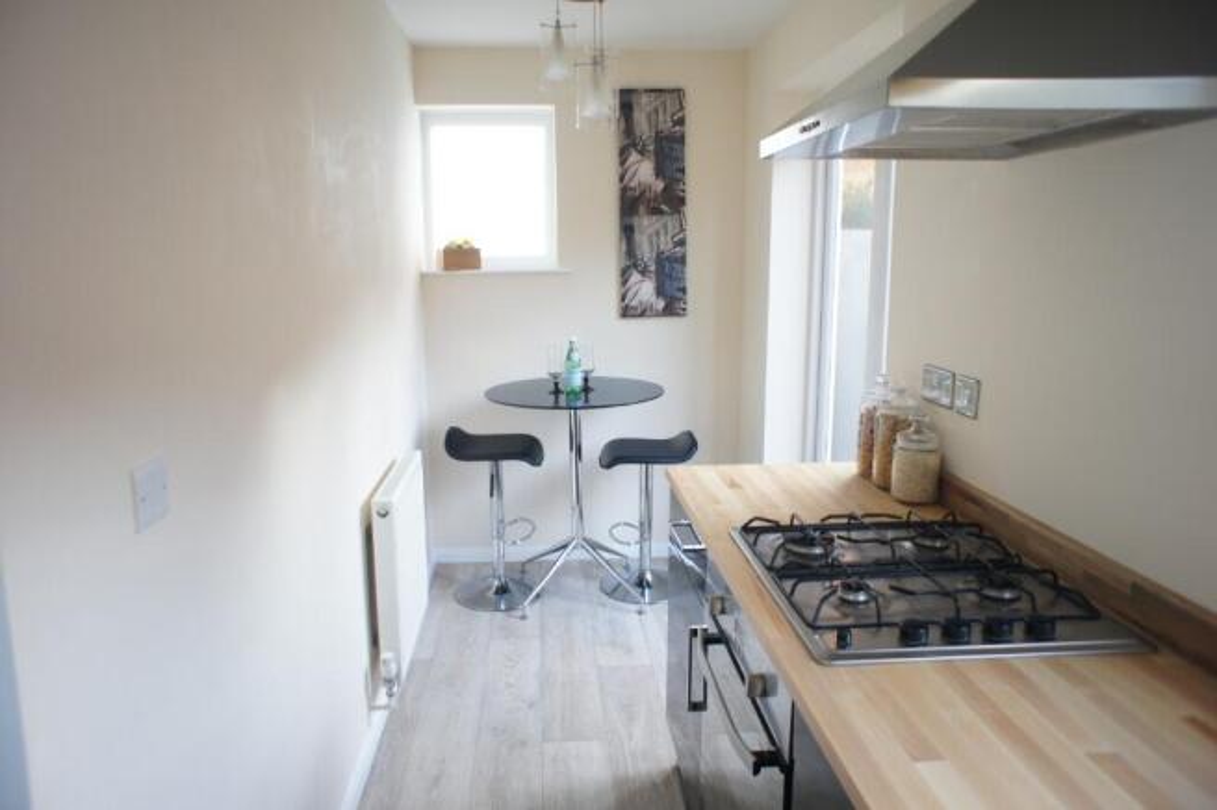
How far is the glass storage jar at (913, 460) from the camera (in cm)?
188.4
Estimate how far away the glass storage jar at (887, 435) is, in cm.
197.6
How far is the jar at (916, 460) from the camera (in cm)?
188.4
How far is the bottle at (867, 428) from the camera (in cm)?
207.3
